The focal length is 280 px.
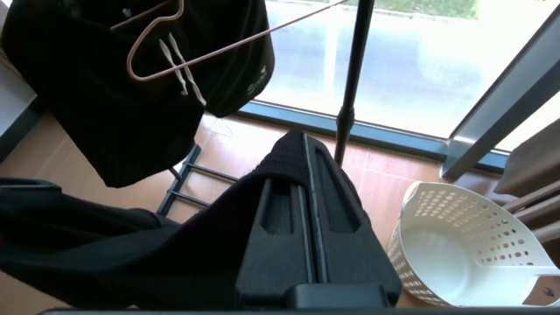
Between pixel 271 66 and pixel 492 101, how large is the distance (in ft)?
2.66

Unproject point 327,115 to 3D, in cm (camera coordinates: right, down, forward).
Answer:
(25.2, -23.2, 148.8)

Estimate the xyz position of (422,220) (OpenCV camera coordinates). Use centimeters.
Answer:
(60.8, 25.9, 120.4)

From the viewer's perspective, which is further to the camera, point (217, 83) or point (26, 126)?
point (26, 126)

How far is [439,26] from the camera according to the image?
91.6 cm

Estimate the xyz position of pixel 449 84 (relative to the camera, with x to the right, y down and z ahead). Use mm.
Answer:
(666, -295, 1104)

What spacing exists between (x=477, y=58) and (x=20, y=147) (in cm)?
232.9

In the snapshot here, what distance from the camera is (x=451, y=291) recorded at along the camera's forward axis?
111.3 centimetres

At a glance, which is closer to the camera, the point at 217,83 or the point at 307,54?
the point at 217,83

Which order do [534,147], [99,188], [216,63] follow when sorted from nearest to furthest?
[216,63]
[534,147]
[99,188]

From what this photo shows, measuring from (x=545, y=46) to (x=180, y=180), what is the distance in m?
1.44

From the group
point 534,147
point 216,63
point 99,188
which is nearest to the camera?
point 216,63

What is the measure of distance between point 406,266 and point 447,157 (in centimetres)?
68.3

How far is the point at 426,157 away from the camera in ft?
4.58

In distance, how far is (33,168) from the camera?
1569 millimetres

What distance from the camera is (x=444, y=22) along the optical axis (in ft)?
2.94

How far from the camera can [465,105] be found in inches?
46.42

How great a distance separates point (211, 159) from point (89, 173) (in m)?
0.69

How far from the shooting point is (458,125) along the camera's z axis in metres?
1.27

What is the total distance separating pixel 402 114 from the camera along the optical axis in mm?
1355

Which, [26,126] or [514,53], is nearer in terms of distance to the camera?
[514,53]

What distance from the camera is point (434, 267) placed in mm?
1157

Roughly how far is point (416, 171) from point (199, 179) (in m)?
1.05
